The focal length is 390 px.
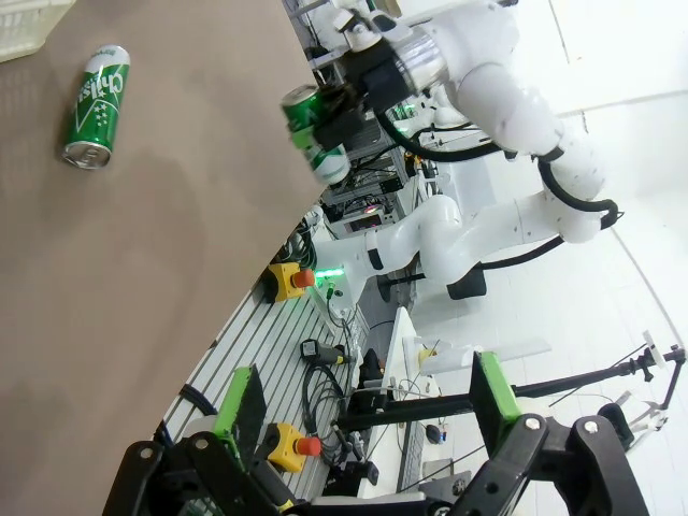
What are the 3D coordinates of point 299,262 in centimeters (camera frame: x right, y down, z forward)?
(-11.2, -0.4, 93.5)

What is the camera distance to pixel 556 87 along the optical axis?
2915 millimetres

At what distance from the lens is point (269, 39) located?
0.761m

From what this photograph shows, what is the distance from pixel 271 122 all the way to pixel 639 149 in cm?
387.3

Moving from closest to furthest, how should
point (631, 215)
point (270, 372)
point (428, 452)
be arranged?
point (270, 372) < point (428, 452) < point (631, 215)

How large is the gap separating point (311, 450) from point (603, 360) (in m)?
2.308

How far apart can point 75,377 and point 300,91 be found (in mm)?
410

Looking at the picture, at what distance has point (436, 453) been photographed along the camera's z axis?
1375 millimetres

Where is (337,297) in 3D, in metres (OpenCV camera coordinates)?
(-0.024, 0.087, 1.034)

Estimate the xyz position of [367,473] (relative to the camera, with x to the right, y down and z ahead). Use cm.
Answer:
(4.9, 48.9, 82.2)

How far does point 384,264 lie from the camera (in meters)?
0.946

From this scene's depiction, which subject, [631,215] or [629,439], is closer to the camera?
[629,439]

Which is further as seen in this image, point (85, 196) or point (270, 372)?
point (270, 372)

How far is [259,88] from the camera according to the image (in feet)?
2.268

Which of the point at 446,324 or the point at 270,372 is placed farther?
the point at 446,324

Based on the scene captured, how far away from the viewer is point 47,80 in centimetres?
28.3

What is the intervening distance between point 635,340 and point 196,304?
2750 mm

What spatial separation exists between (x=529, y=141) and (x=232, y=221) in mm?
426

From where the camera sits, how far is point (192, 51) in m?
0.516

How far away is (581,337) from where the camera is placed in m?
2.382

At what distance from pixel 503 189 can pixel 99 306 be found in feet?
10.716

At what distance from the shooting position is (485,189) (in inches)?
117.25

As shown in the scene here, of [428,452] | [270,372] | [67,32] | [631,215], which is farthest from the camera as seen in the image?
[631,215]
